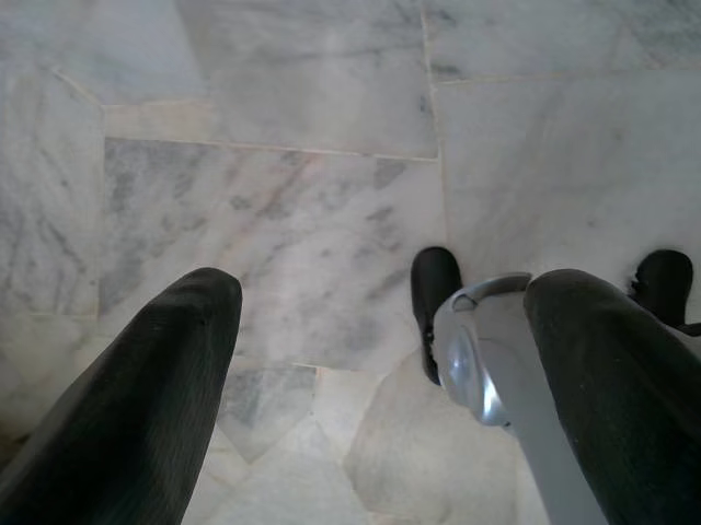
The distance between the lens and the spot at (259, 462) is 664 mm.
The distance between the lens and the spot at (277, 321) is 642 mm.
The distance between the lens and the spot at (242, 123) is 623 mm.
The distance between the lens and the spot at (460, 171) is 597 mm.
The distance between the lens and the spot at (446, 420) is 627 mm.
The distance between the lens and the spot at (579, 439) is 79 mm.
